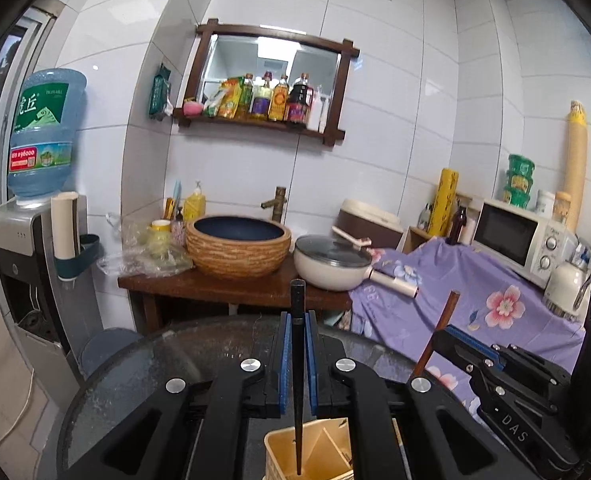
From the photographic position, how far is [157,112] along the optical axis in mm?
670

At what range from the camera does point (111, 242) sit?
658 mm

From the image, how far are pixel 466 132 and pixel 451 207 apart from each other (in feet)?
1.579

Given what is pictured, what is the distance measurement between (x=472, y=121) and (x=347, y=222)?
38.56 inches

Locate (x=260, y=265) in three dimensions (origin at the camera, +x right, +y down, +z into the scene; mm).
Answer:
(-112, 80, 766)

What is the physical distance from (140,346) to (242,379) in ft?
1.651

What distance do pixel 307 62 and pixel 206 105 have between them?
51.8cm

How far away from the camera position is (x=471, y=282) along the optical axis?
2.543 feet

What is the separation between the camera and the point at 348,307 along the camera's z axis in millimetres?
791

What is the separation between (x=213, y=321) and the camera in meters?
0.567

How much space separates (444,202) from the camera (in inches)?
41.85

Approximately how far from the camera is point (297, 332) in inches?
4.41

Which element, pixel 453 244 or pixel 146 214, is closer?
pixel 146 214

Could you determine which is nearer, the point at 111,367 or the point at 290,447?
the point at 290,447

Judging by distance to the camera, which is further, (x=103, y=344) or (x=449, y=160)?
(x=449, y=160)

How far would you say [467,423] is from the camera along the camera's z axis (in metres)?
0.040

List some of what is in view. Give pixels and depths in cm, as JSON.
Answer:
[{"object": "black chopstick", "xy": [298, 346], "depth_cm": 11.1}, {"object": "cream holder", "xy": [308, 465], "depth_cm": 21.2}]

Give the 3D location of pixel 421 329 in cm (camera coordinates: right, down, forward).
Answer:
(42.8, 29.9, 71.0)
